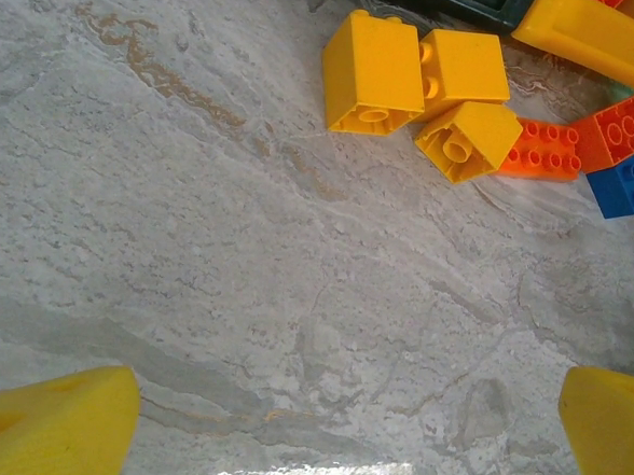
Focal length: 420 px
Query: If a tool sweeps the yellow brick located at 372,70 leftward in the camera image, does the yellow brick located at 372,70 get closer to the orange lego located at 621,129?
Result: no
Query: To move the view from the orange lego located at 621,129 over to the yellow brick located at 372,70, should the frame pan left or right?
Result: left
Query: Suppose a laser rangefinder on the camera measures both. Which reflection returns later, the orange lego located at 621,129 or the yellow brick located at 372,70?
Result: the orange lego
